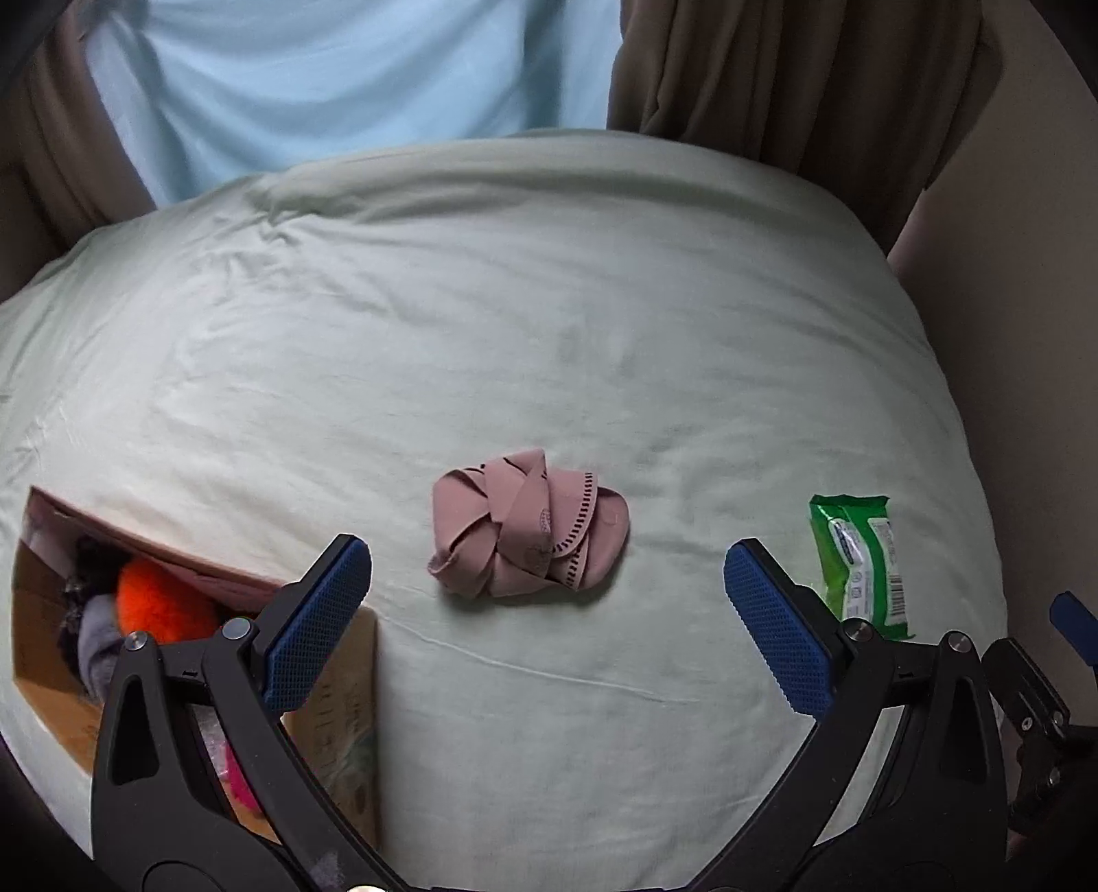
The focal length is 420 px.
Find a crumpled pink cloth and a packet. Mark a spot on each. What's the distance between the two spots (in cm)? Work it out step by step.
Crumpled pink cloth: at (528, 531), depth ≈ 19.6 cm
Packet: at (862, 555), depth ≈ 18.9 cm
Gap across the image ≈ 19.6 cm
Depth gap = 19.6 - 18.9 = 0.7 cm
Straight-line distance = sqrt(gap across the image^2 + depth gap^2) = sqrt(19.6^2 + 0.7^2) = 19.6 cm
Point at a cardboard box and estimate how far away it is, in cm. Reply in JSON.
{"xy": [336, 700], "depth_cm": 13.8}
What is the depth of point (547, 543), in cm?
19.7
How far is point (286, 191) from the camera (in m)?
0.39
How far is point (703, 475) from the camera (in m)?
0.26
